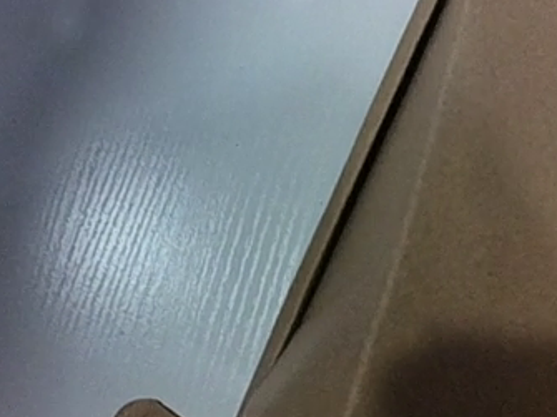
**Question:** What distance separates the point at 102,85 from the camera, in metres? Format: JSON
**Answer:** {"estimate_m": 0.218}

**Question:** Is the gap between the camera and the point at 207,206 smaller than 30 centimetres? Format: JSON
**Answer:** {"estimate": true}

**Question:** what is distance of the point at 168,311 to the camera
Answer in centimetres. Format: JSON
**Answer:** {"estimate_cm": 20.0}

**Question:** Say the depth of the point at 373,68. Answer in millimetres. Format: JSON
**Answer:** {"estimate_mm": 221}

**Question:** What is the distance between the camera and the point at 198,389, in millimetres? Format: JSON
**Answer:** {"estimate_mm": 194}

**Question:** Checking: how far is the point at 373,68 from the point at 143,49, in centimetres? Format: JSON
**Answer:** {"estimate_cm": 9.3}

